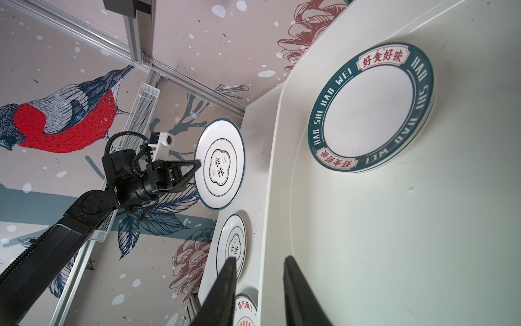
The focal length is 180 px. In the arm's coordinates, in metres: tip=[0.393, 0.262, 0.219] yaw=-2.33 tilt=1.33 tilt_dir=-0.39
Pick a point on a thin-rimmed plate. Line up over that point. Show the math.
Thin-rimmed plate: at (219, 151)
Where the gripper would land: (419, 285)
Gap right in the image ≈ -0.207 m
Gap up in the image ≈ 0.240 m
Image right, in the arm's axes = (cos(yaw), sin(yaw)) = (cos(-2.33), sin(-2.33)) = (-0.688, -0.725)
Image up, in the arm's axes = (-sin(yaw), cos(yaw)) = (0.725, -0.688)
Move = gap right * image right + gap up * image up = -0.207 * (-0.688, -0.725) + 0.240 * (0.725, -0.688) = (0.316, -0.015) m
Target = tip + move = (0.393, 0.262) + (0.316, -0.015) = (0.709, 0.247) m
Length of the move = sqrt(0.316^2 + (-0.015)^2) = 0.316 m
Already lined up (within 0.02 m)? 0.316 >= 0.02, so no
